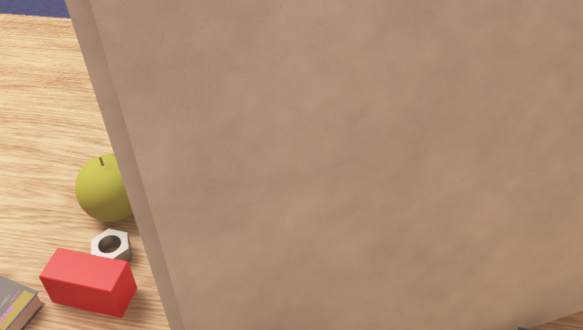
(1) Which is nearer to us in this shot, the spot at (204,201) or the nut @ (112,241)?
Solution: spot at (204,201)
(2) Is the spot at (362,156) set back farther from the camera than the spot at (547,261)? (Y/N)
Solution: N
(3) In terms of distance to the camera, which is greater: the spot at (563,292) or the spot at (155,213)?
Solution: spot at (563,292)
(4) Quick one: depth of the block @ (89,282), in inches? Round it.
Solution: 20
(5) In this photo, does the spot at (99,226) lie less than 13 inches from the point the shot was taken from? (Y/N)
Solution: N
